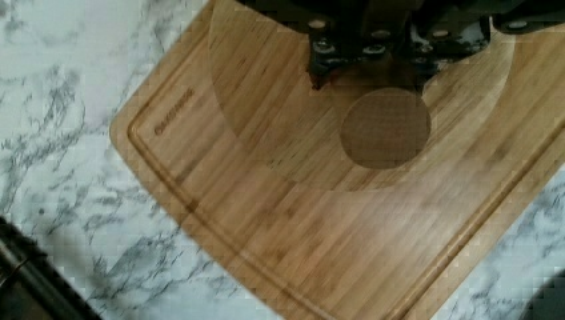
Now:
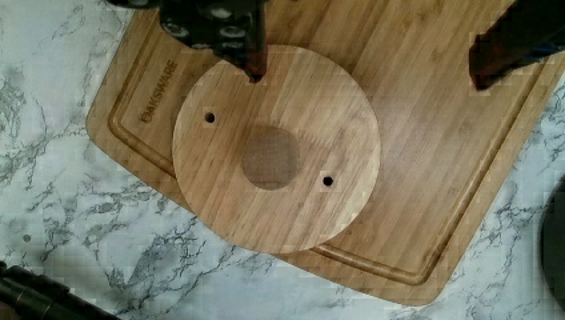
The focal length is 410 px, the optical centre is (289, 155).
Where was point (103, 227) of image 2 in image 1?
[102, 217]
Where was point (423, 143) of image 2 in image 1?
[398, 204]
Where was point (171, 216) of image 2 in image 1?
[159, 222]
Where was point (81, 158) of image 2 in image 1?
[102, 154]
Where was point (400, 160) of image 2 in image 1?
[373, 216]
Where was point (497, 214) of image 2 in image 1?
[472, 297]
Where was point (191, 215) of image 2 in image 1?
[175, 225]
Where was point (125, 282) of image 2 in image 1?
[107, 270]
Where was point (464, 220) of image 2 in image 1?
[428, 293]
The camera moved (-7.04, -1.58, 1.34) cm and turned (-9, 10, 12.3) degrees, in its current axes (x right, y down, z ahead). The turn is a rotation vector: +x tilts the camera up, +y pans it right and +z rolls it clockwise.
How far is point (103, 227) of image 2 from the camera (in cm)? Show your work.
Match in image 1: (102, 217)
Lens distortion: small
With the camera's turn undone = (102, 217) rotated by (9, -10, -12.3) degrees = (25, 205)
Parallax in x = 25 − 103 = -78 px
Pixels from centre = 25 − 289 = -264 px
Depth = (focal length × move right − pixels from centre × move ahead) / parallax = (410 × (-7.04) − (-264) × 1.34) / (-78) = (-2886.4 − (-353.76)) / (-78) = -2532.64 / (-78) = 32.5 cm
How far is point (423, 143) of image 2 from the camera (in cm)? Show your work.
Match in image 1: (398, 204)
Lens distortion: small
With the camera's turn undone = (398, 204) rotated by (9, -10, -12.3) degrees = (325, 123)
Parallax in x = 325 − 423 = -98 px
Pixels from centre = 325 − 289 = 36 px
Depth = (focal length × move right − pixels from centre × move ahead) / parallax = (410 × (-7.04) − 36 × 1.34) / (-98) = (-2886.4 − 48.24) / (-98) = -2934.64 / (-98) = 29.9 cm
